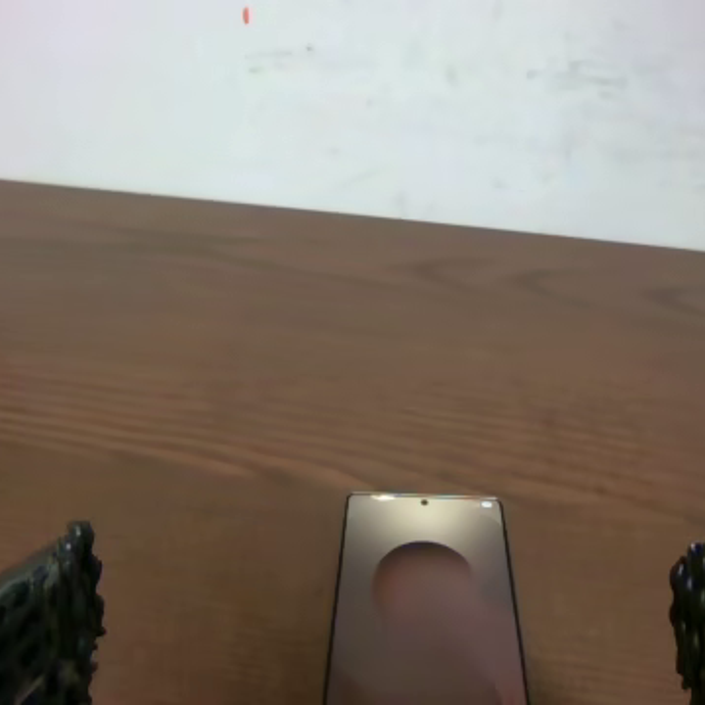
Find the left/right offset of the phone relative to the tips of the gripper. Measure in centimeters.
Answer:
right 0.8 cm
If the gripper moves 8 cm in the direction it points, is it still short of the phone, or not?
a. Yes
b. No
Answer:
a
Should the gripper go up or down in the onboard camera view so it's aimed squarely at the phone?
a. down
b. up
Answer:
a
